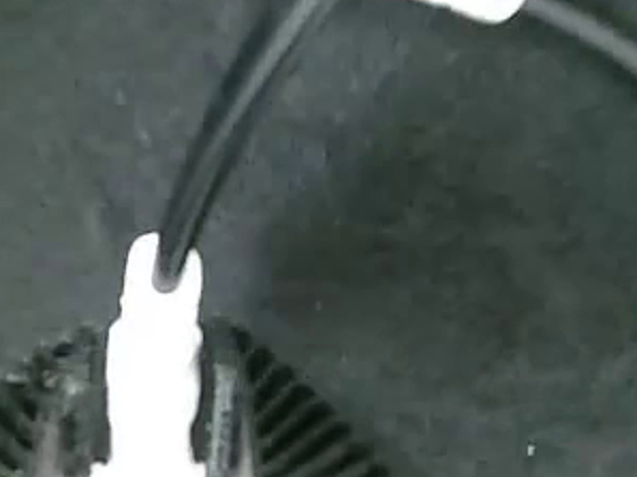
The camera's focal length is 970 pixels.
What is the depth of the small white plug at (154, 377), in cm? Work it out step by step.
True size ≈ 1.2 cm
Edges: (106, 370), (201, 384)
Size in pixels = sqrt((201 - 106)^2 + (384 - 370)^2) = 96 px
Distance = focal length * true size / size in pixels = 970 * 1.2 / 96 = 12.1 cm
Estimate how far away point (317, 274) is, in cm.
15.7
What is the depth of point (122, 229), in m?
0.156
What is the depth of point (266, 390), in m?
0.119
